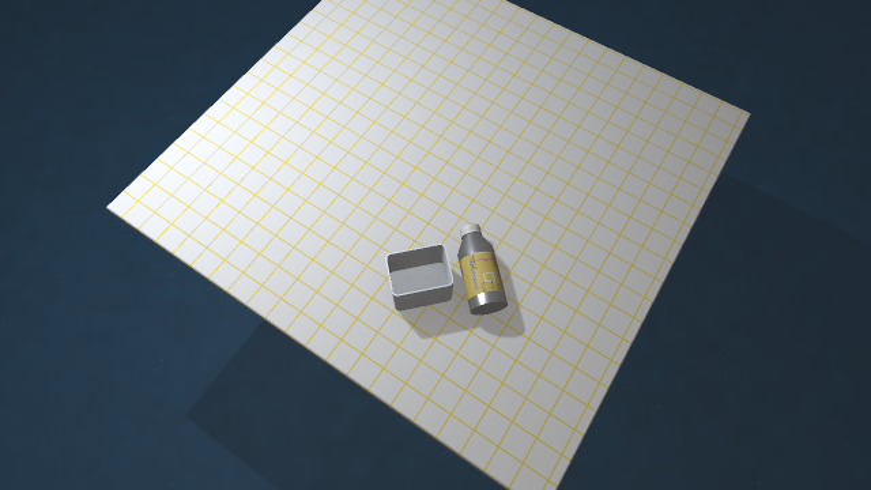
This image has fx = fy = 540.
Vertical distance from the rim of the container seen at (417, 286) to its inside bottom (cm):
6.2
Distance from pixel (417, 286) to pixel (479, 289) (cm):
10.0
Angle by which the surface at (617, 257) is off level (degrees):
0
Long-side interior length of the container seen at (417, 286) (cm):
7.9
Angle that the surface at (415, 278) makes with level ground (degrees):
0
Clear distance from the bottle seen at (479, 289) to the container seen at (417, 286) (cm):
1.7
